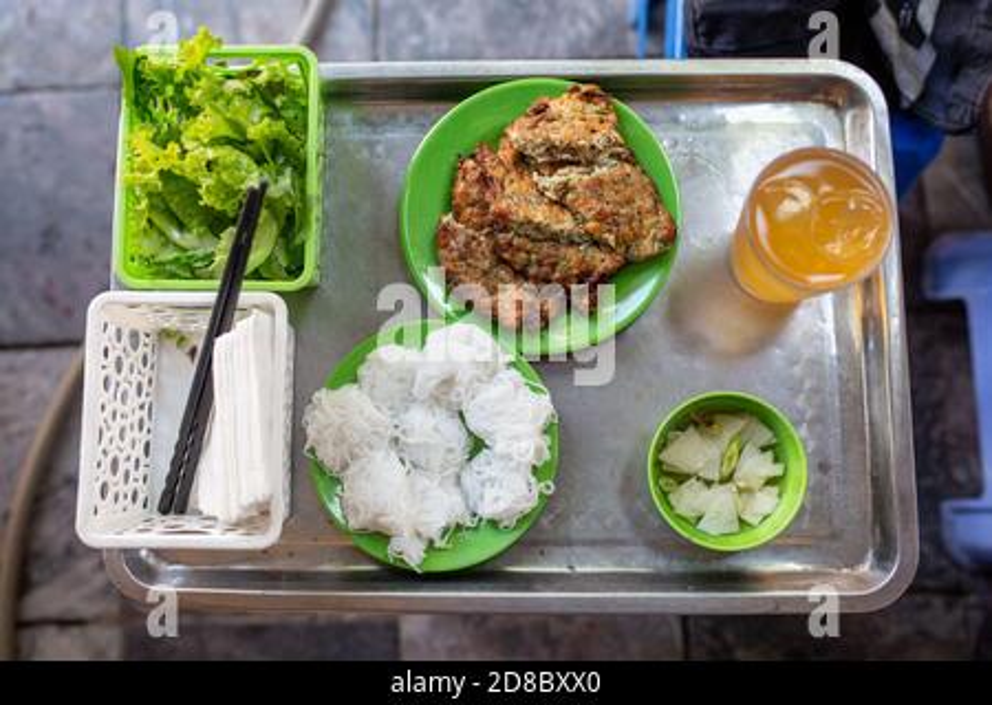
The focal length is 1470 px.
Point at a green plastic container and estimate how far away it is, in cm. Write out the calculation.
Position in the image: (311, 183)
Edge pixels: (135, 287), (320, 93)
Apparent span = sqrt((320 - 135)^2 + (287 - 93)^2) = 268 px
Physical span ≈ 16.2 cm
Depth = focal length * physical span / apparent span = 1470 * 16.2 / 268 = 88.9 cm
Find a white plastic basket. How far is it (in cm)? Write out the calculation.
Position in the image: (155, 417)
Edge pixels: (159, 291), (159, 547)
Apparent span = 547 - 291 = 256 px
Physical span ≈ 15.2 cm
Depth = focal length * physical span / apparent span = 1470 * 15.2 / 256 = 87.3 cm
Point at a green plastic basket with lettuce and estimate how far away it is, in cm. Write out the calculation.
Position in the image: (214, 164)
Edge pixels: (208, 287), (228, 47)
Apparent span = sqrt((228 - 208)^2 + (287 - 47)^2) = 241 px
Physical span ≈ 14.8 cm
Depth = focal length * physical span / apparent span = 1470 * 14.8 / 241 = 90.3 cm
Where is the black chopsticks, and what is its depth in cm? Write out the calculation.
Position in the image: (203, 362)
Edge pixels: (168, 512), (261, 181)
Apparent span = sqrt((261 - 168)^2 + (512 - 181)^2) = 344 px
Physical span ≈ 20.0 cm
Depth = focal length * physical span / apparent span = 1470 * 20.0 / 344 = 85.5 cm
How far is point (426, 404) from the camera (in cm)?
92.1
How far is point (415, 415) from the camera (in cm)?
91.6
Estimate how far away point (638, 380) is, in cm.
95.2
